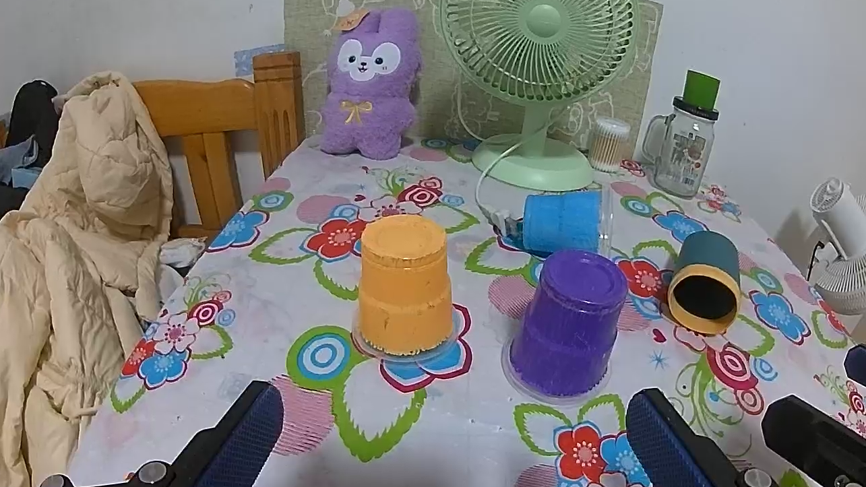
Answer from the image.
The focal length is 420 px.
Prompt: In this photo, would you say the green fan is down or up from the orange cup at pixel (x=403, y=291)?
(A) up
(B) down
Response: A

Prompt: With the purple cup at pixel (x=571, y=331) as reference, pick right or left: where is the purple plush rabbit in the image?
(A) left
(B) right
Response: A

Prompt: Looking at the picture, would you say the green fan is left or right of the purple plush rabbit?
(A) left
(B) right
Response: B

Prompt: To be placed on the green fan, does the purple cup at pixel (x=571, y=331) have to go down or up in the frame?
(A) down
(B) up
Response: B

